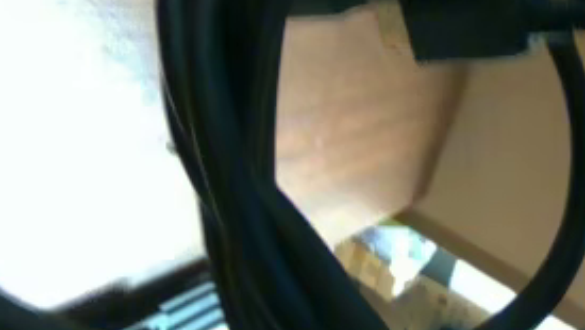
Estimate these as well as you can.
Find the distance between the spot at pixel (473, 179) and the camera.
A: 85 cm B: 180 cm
A: 85 cm
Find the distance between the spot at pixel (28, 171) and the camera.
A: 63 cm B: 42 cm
B: 42 cm
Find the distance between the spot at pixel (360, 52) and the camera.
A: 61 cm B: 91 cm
A: 61 cm
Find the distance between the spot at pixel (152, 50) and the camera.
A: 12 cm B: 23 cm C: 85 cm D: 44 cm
D: 44 cm
